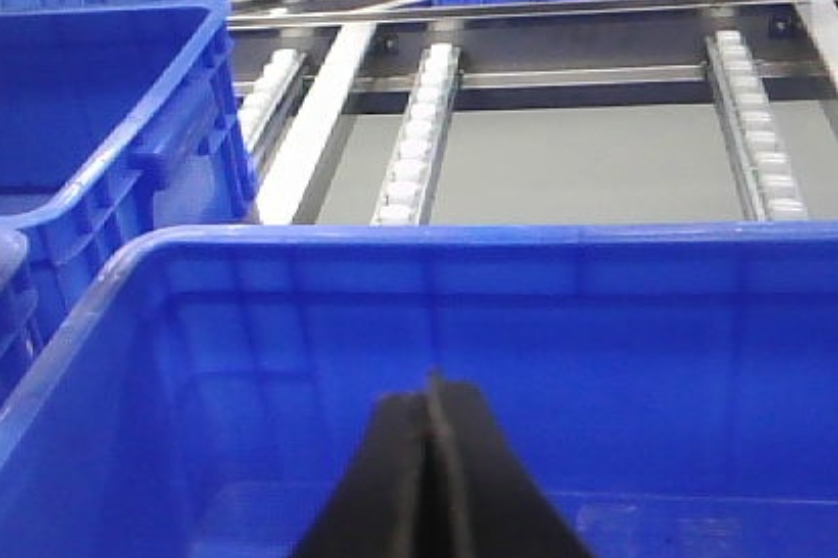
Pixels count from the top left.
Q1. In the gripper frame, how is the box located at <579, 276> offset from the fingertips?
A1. 71mm to the right, 125mm down, 312mm forward

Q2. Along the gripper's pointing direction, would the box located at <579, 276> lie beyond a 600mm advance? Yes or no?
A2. no

